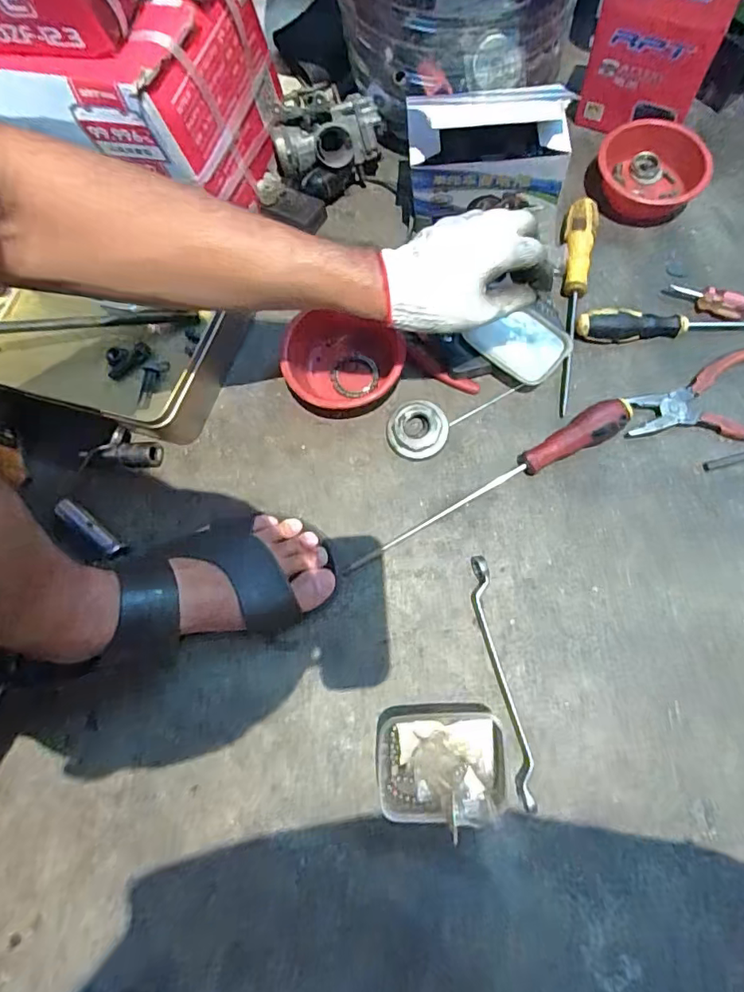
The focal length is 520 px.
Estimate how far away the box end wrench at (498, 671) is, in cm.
43.9
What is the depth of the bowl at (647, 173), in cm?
58.8
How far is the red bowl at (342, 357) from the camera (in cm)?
52.9
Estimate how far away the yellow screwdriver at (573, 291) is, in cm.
54.8
